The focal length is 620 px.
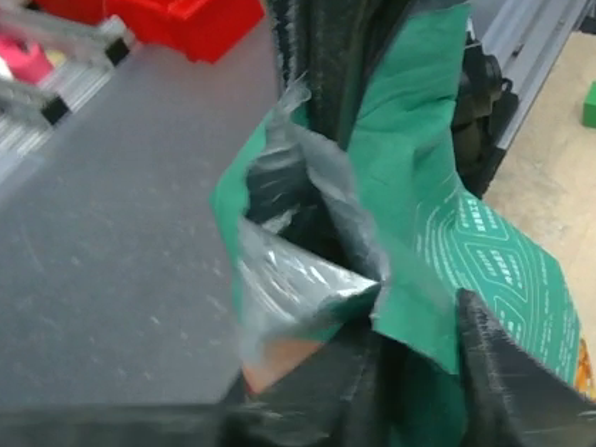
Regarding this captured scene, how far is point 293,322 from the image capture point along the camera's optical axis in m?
0.117

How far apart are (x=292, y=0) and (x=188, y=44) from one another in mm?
660

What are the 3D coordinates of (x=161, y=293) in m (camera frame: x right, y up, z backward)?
(-0.119, -0.064, -0.598)

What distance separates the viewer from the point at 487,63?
1.536 ft

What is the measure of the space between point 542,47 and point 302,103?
1.905ft

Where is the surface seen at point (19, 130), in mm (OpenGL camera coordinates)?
(-321, 110, -812)

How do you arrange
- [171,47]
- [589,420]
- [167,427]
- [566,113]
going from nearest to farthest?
[167,427] < [589,420] < [566,113] < [171,47]

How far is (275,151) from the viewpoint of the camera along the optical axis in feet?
0.421

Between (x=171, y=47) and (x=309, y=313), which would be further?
(x=171, y=47)

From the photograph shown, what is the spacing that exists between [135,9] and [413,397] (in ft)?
2.489

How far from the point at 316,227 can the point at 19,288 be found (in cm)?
59.3

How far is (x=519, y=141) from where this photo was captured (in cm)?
58.3

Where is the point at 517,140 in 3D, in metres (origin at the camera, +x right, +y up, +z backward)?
(0.216, 0.083, -0.585)

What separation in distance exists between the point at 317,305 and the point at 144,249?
0.543 meters

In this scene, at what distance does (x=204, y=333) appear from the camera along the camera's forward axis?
557 millimetres

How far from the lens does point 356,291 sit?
112 mm

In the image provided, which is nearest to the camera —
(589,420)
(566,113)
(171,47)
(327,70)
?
(589,420)

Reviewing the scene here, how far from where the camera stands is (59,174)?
0.742 m

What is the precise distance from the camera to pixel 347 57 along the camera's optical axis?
0.476ft

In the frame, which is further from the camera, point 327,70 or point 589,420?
point 327,70

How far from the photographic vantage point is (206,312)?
22.45 inches

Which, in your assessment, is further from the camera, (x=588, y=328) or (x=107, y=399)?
(x=107, y=399)
